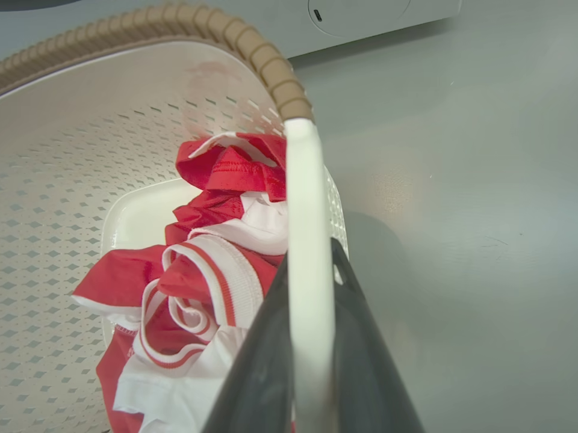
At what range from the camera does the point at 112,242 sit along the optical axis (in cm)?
28.6

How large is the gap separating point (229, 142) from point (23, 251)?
191 millimetres

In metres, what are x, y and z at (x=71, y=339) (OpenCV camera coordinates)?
(-0.181, 0.103, 0.257)

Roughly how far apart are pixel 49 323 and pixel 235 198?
7.50 inches

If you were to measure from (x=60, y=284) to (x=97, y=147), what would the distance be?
4.72 inches

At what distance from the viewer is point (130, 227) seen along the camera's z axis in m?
0.286

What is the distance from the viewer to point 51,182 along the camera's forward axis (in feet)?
0.836

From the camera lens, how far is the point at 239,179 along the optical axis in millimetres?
210

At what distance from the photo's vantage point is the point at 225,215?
0.719 feet

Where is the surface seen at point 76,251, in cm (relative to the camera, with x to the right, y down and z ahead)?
(-18.2, 3.0, 27.3)

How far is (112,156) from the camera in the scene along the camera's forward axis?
255 millimetres

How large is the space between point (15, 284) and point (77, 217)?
0.225 feet

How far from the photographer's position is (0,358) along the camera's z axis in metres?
0.227

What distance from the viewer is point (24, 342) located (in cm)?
24.2

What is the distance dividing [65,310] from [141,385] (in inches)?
5.94

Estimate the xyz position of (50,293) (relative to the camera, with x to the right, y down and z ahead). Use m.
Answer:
(-0.197, 0.064, 0.259)

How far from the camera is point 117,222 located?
292 millimetres

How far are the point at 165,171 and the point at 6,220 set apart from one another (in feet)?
0.392
